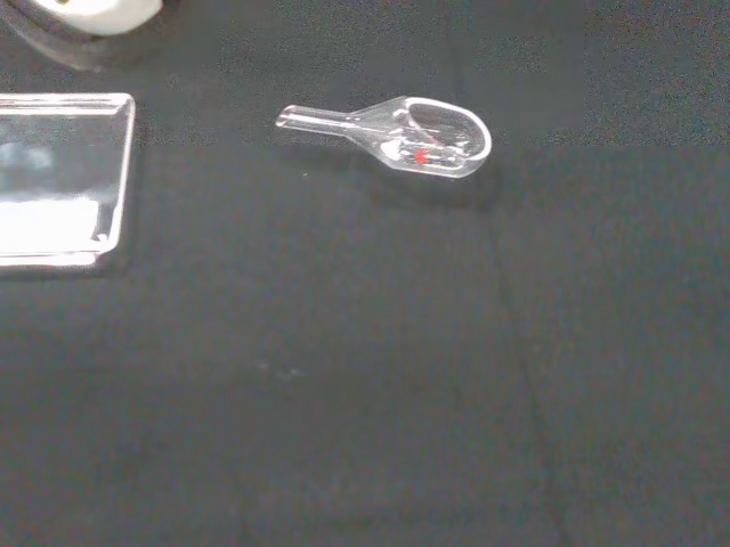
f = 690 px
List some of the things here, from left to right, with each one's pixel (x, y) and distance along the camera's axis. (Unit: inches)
white object: [51, 226]; 12.7 in
clear plastic tray: [65, 158]; 13.5 in
clear glass scoop: [427, 136]; 13.7 in

